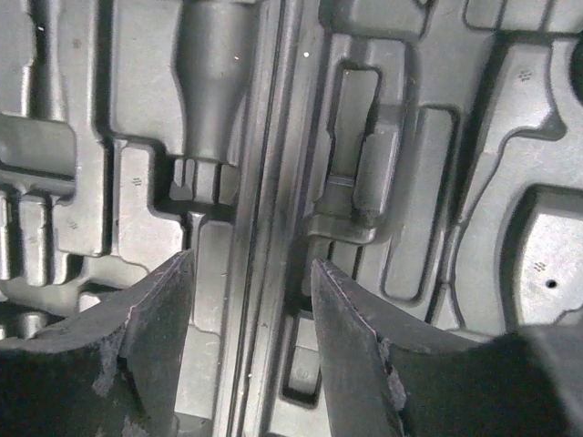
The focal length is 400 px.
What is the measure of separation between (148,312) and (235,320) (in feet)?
0.245

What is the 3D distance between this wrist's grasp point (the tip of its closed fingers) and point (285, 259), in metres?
0.014

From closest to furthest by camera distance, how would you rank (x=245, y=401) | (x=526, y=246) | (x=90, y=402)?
1. (x=90, y=402)
2. (x=526, y=246)
3. (x=245, y=401)

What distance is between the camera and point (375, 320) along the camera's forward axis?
0.284ft

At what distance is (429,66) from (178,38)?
9.0 centimetres

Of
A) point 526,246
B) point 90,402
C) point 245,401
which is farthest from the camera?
point 245,401

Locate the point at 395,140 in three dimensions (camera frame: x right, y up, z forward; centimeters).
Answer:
(3.6, 2.8, 14.3)

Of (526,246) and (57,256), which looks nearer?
(526,246)

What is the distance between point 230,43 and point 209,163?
44mm

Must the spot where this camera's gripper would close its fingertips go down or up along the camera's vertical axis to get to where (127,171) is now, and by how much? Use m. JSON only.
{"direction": "up", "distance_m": 0.037}

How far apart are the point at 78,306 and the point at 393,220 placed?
0.486 feet

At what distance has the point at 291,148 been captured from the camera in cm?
14.2

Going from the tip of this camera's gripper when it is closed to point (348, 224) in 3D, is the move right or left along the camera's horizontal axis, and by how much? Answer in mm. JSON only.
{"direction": "right", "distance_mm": 37}

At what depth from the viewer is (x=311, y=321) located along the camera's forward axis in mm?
162

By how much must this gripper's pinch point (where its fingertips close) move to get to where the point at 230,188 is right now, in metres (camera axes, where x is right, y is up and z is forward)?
(-0.008, 0.029, 0.005)

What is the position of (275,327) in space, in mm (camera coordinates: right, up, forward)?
(-7, -44, 161)

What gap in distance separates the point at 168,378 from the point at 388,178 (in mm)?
99

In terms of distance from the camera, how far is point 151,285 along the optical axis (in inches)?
4.12

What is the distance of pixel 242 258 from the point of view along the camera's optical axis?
0.152 meters

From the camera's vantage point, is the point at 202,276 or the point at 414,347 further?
the point at 202,276

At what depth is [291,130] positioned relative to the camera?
0.140m

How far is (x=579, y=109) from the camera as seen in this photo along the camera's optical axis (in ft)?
0.443

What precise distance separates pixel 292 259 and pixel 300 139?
0.046 metres

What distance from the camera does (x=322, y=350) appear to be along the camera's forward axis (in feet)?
0.394

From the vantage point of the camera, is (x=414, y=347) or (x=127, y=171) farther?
(x=127, y=171)

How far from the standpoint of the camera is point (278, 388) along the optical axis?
0.553 feet

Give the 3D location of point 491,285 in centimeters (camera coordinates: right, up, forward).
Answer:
(7.4, -2.5, 15.3)
